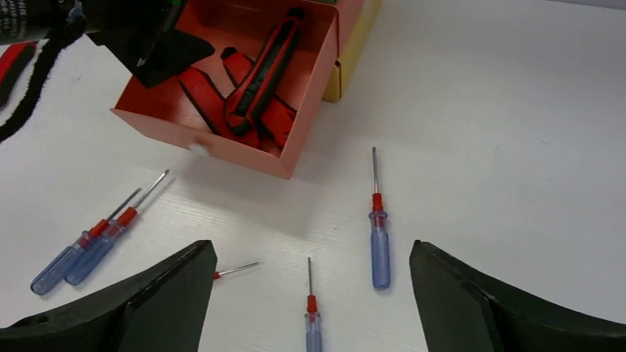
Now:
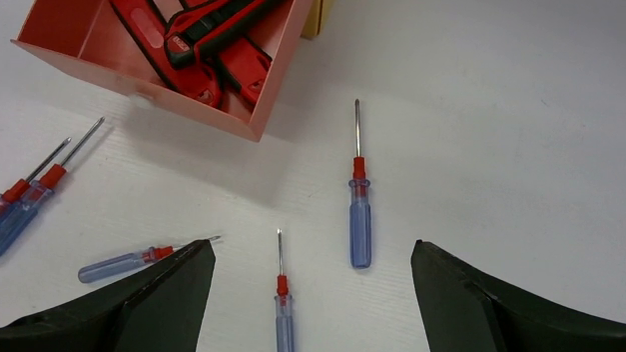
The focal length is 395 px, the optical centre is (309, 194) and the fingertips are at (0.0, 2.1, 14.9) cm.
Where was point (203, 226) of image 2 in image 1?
[245, 255]
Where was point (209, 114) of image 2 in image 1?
[249, 154]
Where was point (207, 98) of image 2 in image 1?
[246, 140]
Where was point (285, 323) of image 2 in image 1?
[313, 338]
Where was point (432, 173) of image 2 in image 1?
[444, 206]
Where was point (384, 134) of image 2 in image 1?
[399, 175]
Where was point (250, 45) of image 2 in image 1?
[280, 104]
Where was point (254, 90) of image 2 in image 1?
[284, 138]
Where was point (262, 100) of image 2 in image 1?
[289, 142]
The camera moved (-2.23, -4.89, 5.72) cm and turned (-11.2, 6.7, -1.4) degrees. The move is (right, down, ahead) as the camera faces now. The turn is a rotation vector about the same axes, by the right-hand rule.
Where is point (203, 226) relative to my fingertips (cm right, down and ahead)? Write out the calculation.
Same point in image 1: (245, 255)
Lens distortion: small
With the camera's turn undone = (245, 255) rotated by (11.2, -6.7, 1.4) degrees = (197, 176)
Shift in y = 176 - 226 = -50 px
Pixels from centre = 176 - 194 = -18 px
Depth = (focal length · move down - pixels from centre · move ahead) / shift = (395 · (-4.89) - (-18) · 5.72) / (-50) = (-1931.55 - (-102.96)) / (-50) = -1828.59 / (-50) = 36.6 cm
Right of the camera = (x - centre x) · depth / focal length = (203 - 309) · 36.6 / 395 = -9.8 cm
Down from the camera = (y - centre y) · depth / focal length = (226 - 194) · 36.6 / 395 = 3.0 cm
From the fingertips = (right, down, depth) - fingertips = (-9.8, 3.0, 36.6) - (0.0, 2.1, 14.9) = (-9.8, 0.9, 21.7) cm
Between the fingers? no
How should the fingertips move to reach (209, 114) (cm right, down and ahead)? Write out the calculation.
Same point in image 1: (249, 154)
Lens distortion: small
With the camera's turn undone = (249, 154) rotated by (11.2, -6.7, 1.4) degrees = (199, 69)
Shift in y = 69 - 114 = -45 px
Pixels from centre = 69 - 194 = -125 px
Depth = (focal length · move down - pixels from centre · move ahead) / shift = (395 · (-4.89) - (-125) · 5.72) / (-45) = (-1931.55 - (-715)) / (-45) = -1216.55 / (-45) = 27.0 cm
Right of the camera = (x - centre x) · depth / focal length = (209 - 309) · 27.0 / 395 = -6.8 cm
Down from the camera = (y - centre y) · depth / focal length = (114 - 194) · 27.0 / 395 = -5.5 cm
From the fingertips = (right, down, depth) - fingertips = (-6.8, -5.5, 27.0) - (0.0, 2.1, 14.9) = (-6.8, -7.6, 12.1) cm
Between the fingers? no
